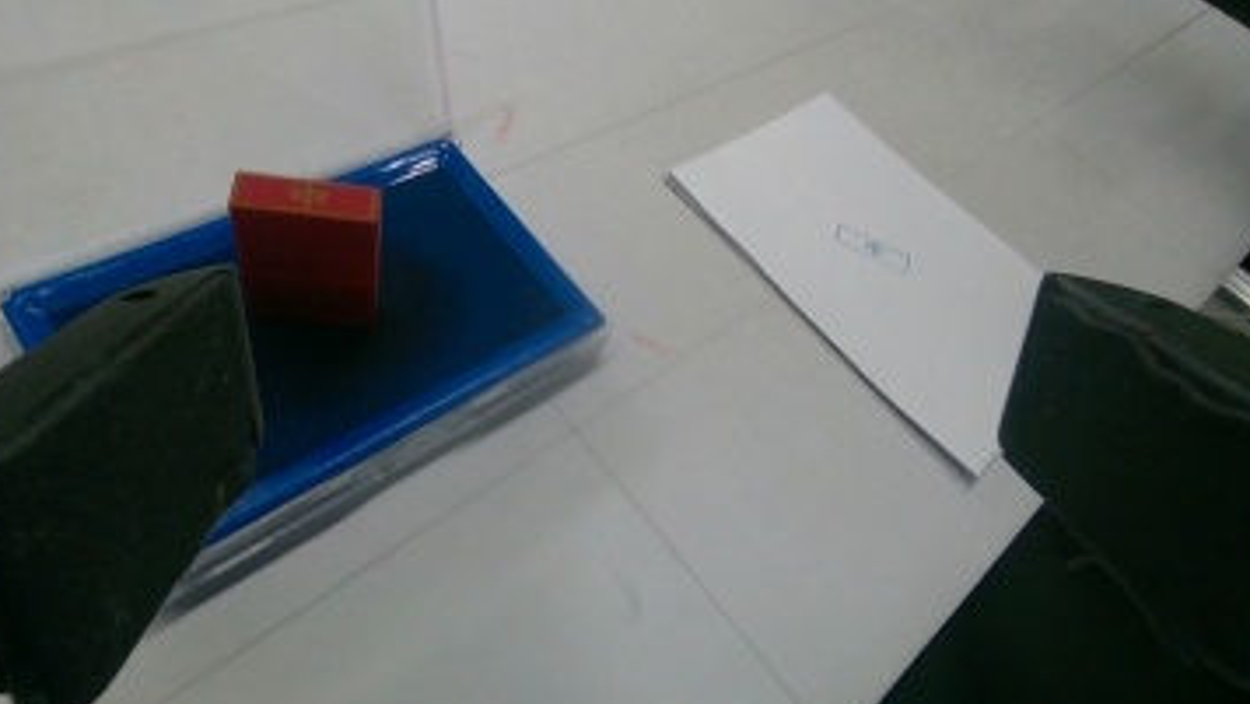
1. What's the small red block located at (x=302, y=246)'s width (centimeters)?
3.3 centimeters
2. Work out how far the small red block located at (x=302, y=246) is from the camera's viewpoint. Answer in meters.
0.181 meters
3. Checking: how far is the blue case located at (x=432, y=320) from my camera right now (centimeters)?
21.1 centimeters
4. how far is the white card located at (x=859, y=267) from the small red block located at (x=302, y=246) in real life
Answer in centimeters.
19.8 centimeters
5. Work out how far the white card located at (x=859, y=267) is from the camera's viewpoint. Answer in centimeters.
28.2 centimeters
